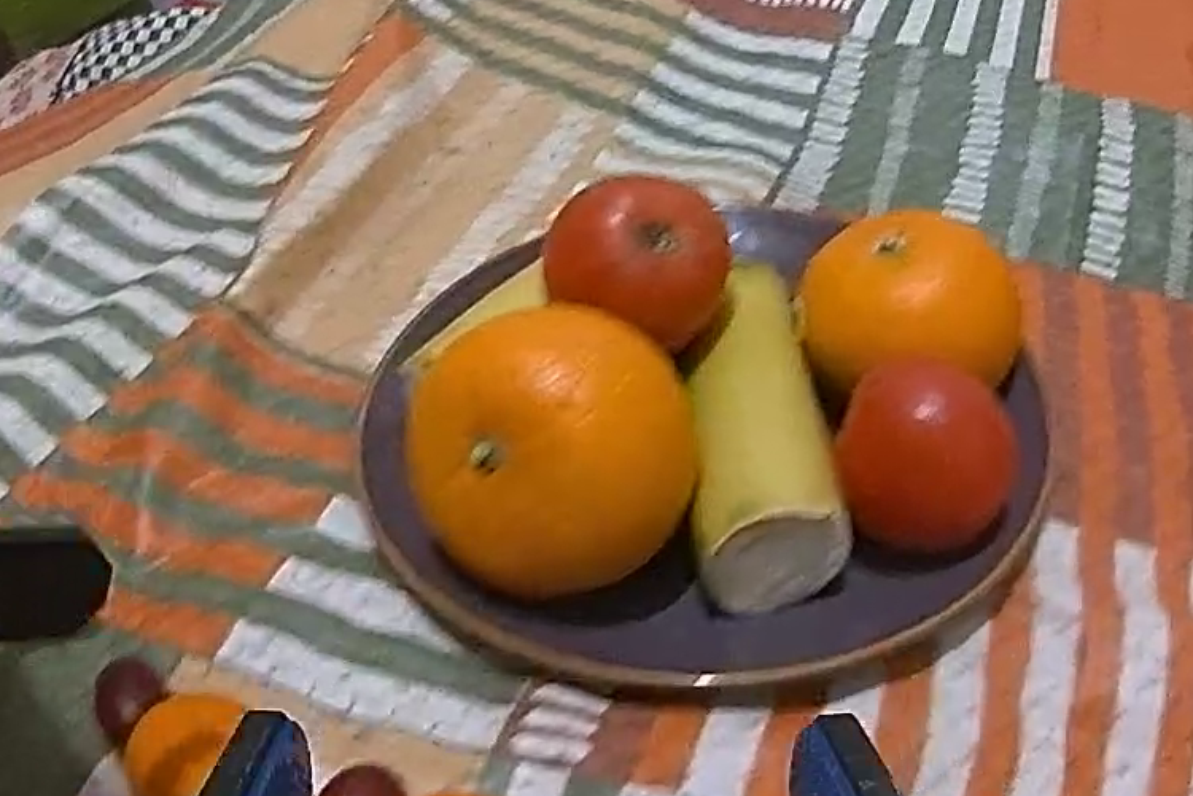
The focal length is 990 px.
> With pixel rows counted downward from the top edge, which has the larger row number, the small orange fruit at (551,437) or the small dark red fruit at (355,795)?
the small dark red fruit
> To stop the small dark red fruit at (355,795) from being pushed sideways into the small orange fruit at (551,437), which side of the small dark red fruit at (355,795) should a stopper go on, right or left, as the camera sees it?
right
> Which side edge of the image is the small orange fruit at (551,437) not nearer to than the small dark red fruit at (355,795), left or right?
left
